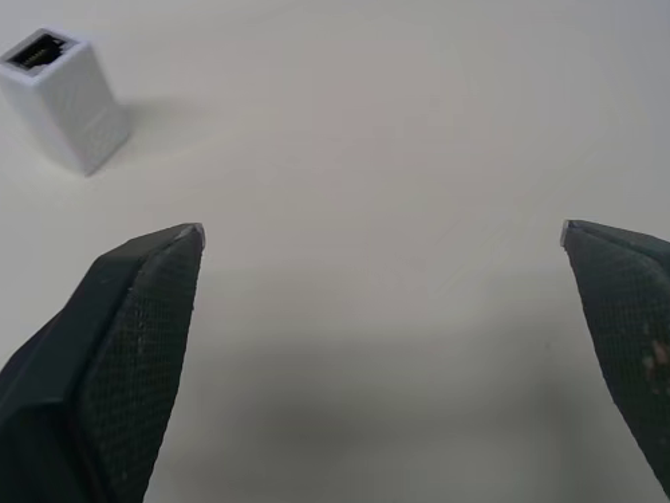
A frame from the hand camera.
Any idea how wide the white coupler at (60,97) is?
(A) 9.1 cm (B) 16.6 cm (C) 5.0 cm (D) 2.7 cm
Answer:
D
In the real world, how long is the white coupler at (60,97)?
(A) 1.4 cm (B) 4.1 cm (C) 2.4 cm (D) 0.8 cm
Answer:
B
